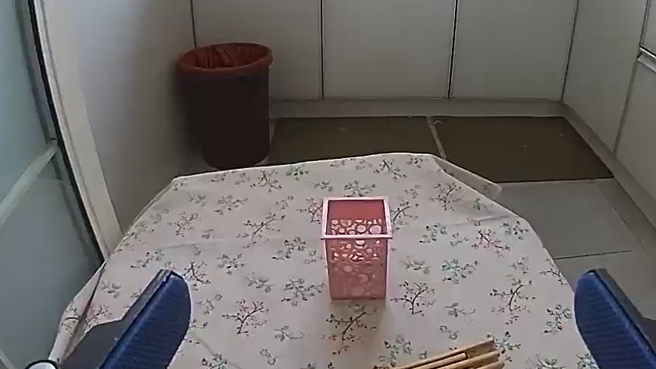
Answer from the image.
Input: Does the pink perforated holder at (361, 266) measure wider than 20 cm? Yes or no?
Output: no
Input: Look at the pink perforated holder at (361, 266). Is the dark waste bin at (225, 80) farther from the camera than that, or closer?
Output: farther
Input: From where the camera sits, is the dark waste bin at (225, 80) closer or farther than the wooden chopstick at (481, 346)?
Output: farther
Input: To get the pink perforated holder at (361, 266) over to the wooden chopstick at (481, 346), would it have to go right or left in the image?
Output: right
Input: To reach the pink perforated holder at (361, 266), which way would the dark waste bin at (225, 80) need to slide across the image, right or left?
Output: right
